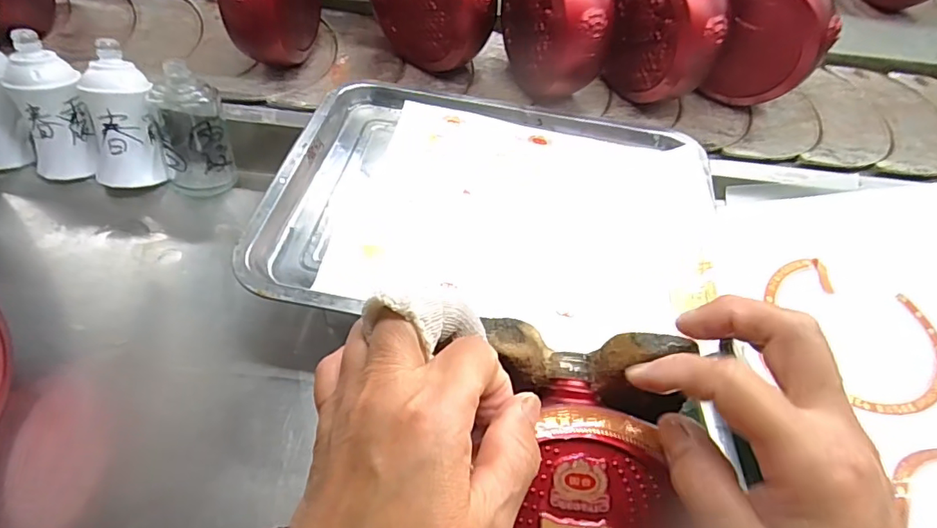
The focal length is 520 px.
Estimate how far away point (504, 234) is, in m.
0.401
